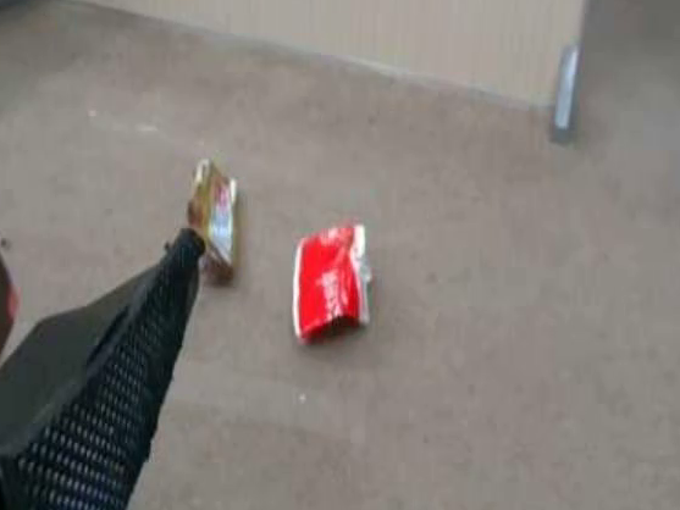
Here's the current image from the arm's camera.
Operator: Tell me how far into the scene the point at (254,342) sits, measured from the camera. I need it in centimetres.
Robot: approximately 70.2 centimetres
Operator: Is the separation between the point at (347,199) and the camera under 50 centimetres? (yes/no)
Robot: no
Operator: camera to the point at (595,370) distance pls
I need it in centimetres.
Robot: approximately 69.2 centimetres
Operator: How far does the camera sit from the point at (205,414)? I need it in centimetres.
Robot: approximately 62.1 centimetres
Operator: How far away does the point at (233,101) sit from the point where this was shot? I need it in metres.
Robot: approximately 1.167 metres
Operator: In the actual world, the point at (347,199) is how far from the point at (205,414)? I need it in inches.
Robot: approximately 15.7 inches
